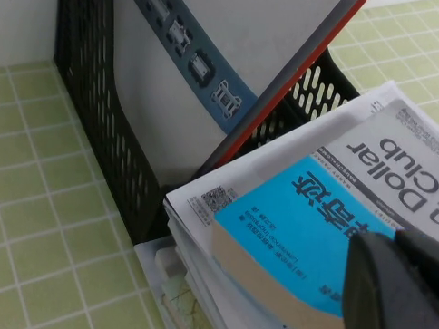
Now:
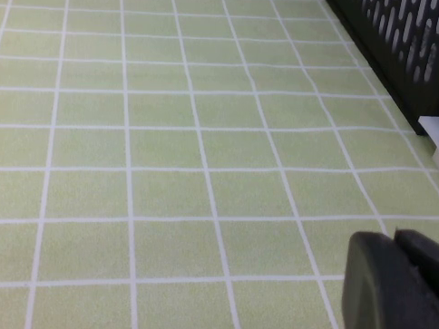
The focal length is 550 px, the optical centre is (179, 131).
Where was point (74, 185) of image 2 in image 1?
out of view
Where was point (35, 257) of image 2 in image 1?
out of view
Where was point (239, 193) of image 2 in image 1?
out of view
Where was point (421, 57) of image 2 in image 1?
[132, 198]
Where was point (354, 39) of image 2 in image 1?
[92, 146]
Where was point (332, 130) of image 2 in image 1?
[71, 269]
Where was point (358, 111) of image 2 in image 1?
[93, 237]
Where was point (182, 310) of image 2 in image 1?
out of view
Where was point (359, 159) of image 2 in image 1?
[91, 295]
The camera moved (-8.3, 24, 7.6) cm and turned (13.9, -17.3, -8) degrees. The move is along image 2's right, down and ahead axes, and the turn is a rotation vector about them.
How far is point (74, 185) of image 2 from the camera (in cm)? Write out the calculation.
Match in image 1: out of view, so can't triangulate
Depth ≈ 32.8 cm
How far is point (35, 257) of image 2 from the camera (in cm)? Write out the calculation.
Match in image 1: out of view, so can't triangulate
Depth ≈ 28.7 cm
